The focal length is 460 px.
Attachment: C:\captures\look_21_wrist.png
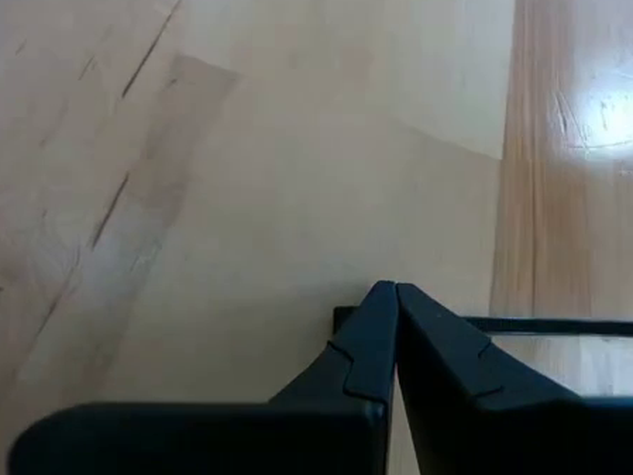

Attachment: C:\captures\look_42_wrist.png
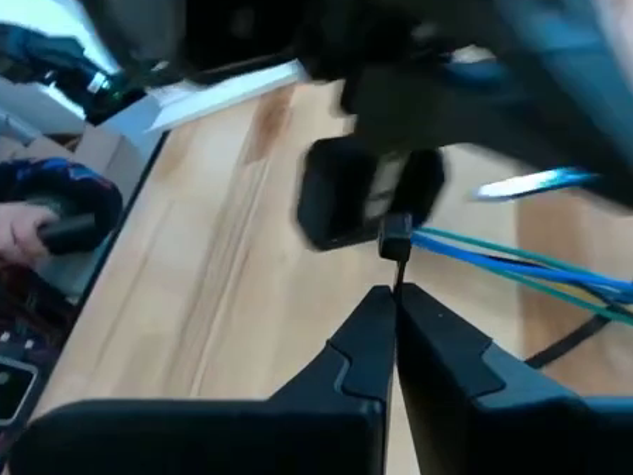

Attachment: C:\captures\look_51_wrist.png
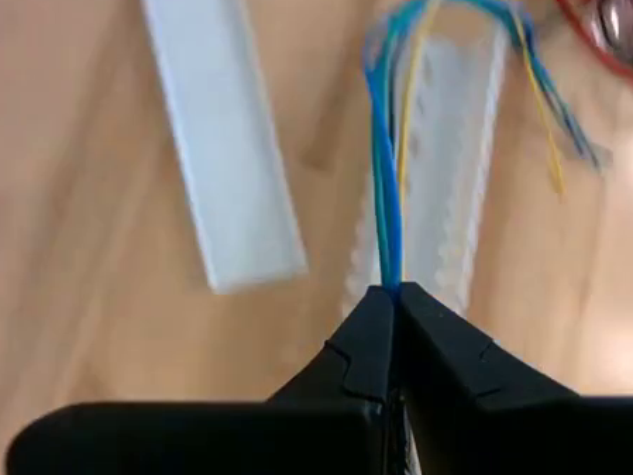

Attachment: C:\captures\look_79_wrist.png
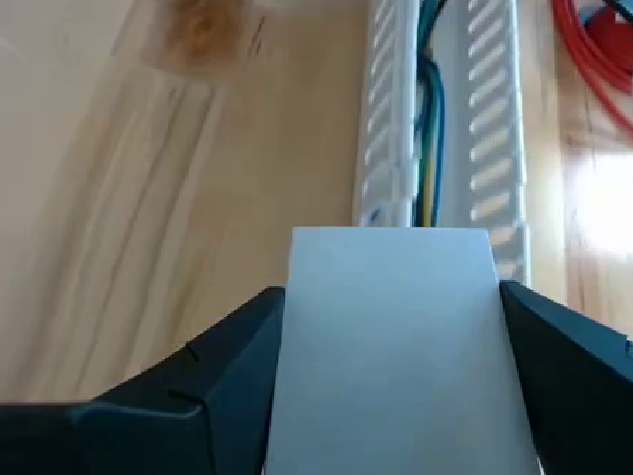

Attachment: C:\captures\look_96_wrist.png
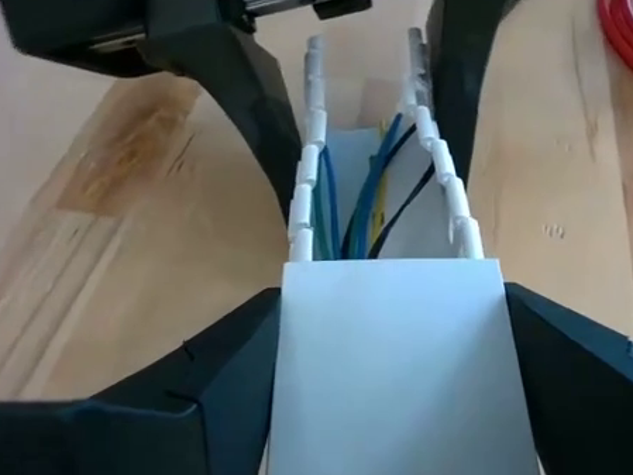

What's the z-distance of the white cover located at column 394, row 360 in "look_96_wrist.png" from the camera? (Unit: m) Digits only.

0.085

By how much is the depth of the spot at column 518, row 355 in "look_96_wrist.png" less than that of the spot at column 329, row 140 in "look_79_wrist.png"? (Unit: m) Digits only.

0.115

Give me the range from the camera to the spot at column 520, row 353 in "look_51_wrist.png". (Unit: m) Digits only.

0.271

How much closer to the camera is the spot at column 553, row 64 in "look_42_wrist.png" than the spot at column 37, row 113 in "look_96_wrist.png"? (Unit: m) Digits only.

0.139

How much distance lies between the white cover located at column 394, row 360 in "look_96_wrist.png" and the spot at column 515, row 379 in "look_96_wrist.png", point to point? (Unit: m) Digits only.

0.023

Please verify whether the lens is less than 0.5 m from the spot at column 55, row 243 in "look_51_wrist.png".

yes

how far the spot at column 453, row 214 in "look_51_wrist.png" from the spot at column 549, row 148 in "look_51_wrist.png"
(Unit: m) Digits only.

0.085

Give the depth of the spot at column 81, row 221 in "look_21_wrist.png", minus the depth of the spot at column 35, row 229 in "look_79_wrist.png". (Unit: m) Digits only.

-0.060

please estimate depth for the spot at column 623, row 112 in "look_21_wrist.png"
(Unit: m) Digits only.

0.153

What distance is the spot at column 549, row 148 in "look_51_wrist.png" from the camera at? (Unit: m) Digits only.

0.288

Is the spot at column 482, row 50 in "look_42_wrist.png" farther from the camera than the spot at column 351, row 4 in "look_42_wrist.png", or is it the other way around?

spot at column 351, row 4 in "look_42_wrist.png"

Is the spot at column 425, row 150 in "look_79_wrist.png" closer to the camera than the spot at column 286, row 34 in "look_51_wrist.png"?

yes

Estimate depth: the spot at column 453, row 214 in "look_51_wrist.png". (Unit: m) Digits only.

0.273

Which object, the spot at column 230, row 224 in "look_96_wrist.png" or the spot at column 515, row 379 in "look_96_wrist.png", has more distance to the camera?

spot at column 230, row 224 in "look_96_wrist.png"

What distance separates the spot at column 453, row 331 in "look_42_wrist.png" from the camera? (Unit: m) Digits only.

0.076

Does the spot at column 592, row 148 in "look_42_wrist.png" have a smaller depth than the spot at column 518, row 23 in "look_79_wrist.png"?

yes

